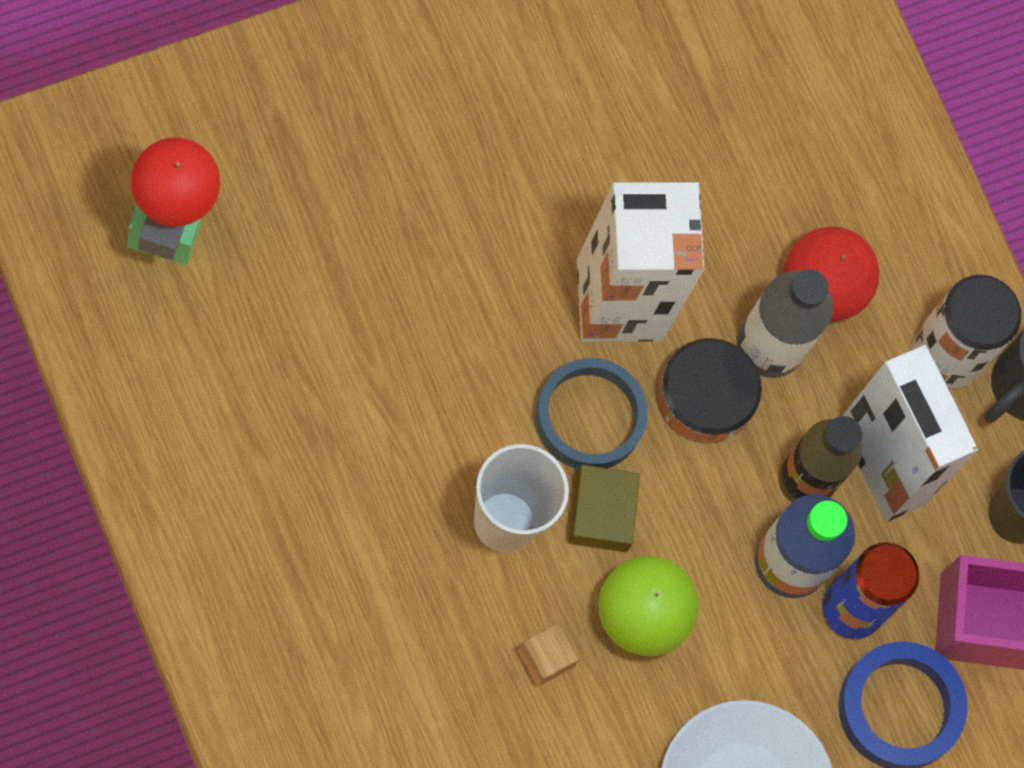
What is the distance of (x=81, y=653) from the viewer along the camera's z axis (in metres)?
3.713

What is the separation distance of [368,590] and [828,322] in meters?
0.440

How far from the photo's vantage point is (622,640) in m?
3.002

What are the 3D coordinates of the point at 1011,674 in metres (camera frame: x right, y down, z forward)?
(0.421, 0.245, 3.088)

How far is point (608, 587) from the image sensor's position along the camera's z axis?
300.7 centimetres

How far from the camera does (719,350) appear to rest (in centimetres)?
309.8

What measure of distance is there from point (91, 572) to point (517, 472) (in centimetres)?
84.4

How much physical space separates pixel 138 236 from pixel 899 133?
677 millimetres

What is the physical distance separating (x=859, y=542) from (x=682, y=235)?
0.337 m

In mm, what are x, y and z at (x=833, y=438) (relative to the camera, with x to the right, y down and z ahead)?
(261, 44, 2972)

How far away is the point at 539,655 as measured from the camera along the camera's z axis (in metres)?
3.003

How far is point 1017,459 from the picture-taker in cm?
303.8

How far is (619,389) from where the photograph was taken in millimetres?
3113

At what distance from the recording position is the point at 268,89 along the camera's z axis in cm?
314.8
